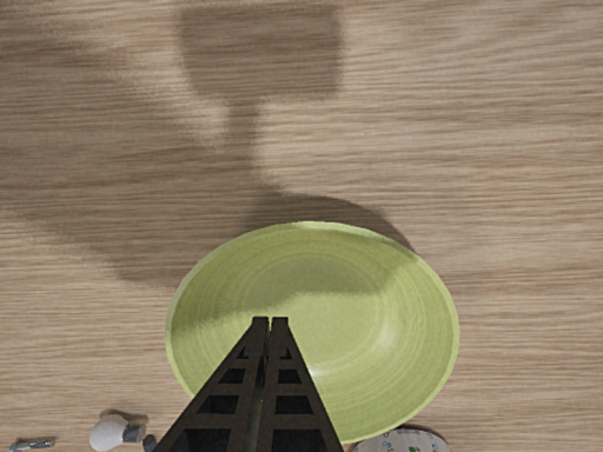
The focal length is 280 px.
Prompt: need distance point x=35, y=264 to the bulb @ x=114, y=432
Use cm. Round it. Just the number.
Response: 14

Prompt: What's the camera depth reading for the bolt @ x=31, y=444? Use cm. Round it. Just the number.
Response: 23

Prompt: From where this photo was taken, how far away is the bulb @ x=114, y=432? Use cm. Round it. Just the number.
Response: 20

